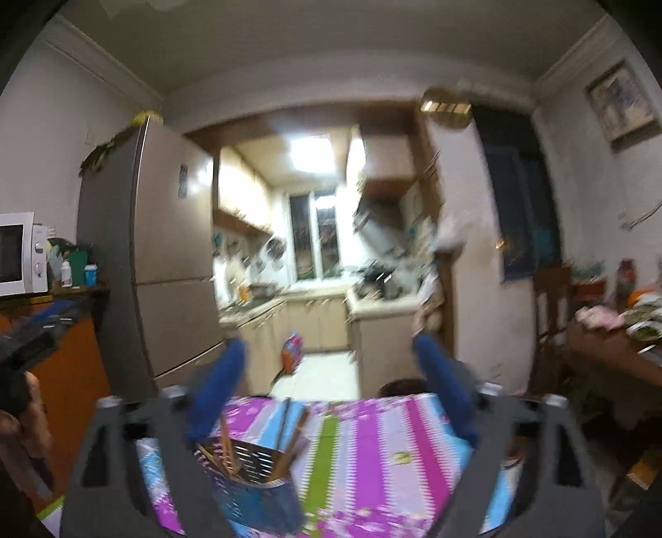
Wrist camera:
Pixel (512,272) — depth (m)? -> roughly 1.40 m
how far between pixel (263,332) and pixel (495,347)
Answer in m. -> roughly 1.86 m
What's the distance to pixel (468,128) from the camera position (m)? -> roughly 1.31 m
